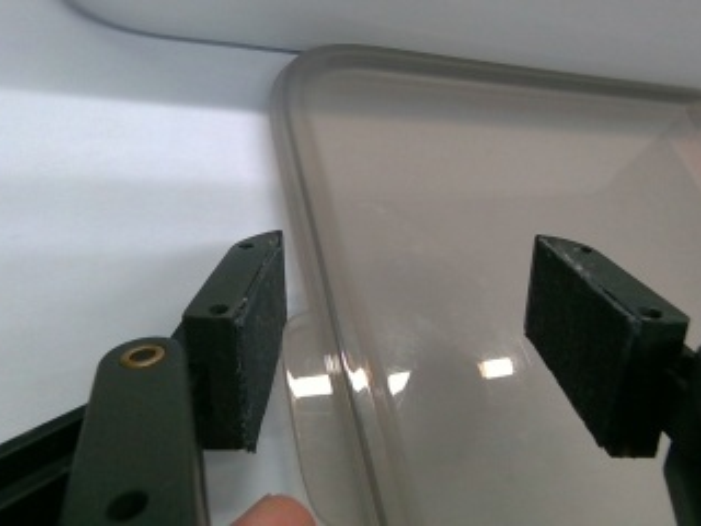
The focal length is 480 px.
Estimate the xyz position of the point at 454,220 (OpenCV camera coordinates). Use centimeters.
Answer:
(3.1, -1.3, 14.3)

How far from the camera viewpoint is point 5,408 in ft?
0.292

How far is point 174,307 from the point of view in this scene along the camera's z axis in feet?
0.351

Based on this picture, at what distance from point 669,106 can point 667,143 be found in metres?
0.030

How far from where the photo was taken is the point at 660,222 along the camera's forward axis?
0.585 ft

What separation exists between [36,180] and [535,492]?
13.3cm

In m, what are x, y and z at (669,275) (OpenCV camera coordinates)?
(0.113, 0.004, 0.165)

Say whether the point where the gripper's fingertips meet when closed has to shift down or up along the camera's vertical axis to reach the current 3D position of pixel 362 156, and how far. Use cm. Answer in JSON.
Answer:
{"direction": "up", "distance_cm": 3.4}

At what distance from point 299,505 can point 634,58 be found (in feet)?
0.695

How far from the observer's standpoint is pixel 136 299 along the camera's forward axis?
0.348ft

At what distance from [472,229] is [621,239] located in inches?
2.52

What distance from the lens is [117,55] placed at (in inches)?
5.60

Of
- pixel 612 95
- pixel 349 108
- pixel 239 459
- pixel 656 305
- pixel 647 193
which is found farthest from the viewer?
pixel 612 95

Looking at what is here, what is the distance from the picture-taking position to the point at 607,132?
196mm

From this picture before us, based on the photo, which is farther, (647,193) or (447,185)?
(647,193)

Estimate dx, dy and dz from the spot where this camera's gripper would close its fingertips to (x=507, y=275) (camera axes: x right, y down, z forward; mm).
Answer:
(33, 2, 25)

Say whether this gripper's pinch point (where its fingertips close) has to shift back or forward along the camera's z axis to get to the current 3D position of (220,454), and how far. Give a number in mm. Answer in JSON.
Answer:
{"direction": "back", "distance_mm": 23}

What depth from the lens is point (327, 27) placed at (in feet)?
0.507

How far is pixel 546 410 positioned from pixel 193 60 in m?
0.143

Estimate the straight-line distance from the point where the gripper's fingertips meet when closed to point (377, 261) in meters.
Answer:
0.011

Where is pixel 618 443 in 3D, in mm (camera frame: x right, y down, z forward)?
(42, 29, 73)

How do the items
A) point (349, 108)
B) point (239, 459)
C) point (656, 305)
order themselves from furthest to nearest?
1. point (349, 108)
2. point (239, 459)
3. point (656, 305)

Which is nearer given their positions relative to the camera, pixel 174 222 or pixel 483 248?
pixel 174 222

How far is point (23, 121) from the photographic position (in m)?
0.121

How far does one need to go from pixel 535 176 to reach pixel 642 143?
0.071 m

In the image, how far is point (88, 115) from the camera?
0.421 feet

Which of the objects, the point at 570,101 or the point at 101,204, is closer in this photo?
the point at 101,204
